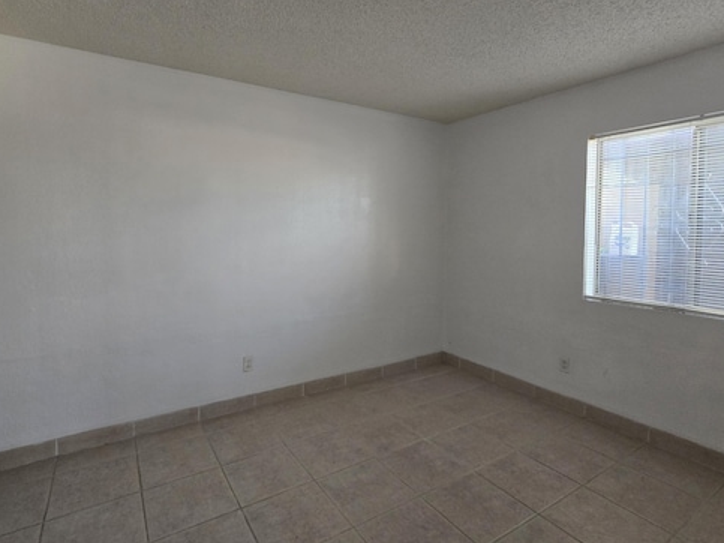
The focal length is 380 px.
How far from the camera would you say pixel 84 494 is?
2054 millimetres

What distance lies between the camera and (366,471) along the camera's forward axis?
7.59 ft

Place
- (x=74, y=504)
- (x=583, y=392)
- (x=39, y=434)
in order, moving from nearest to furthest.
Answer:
(x=74, y=504)
(x=39, y=434)
(x=583, y=392)

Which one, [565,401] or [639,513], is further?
[565,401]

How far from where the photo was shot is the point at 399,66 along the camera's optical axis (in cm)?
248

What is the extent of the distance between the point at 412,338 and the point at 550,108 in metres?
2.40

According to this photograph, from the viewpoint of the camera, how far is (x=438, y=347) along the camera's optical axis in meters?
4.15

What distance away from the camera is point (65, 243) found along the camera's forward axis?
90.2 inches

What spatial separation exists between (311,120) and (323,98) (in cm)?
23

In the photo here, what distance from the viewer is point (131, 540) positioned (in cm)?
177

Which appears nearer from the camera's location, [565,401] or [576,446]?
[576,446]

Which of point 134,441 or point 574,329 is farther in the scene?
point 574,329

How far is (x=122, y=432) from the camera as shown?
101 inches

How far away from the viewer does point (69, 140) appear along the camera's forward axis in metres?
2.24

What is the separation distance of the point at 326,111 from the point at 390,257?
4.80 feet

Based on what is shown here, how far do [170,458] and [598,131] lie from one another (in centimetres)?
363

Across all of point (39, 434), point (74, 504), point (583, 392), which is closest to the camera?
point (74, 504)

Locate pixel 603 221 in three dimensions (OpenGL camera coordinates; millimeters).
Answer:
(1791, 388, -2876)

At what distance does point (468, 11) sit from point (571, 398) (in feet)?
9.18

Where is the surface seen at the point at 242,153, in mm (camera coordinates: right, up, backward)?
(-914, 903, -2817)

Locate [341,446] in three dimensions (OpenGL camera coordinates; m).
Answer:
(-0.14, -1.12, -2.57)

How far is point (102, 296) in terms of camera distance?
2433mm

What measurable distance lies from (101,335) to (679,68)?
4.02 m
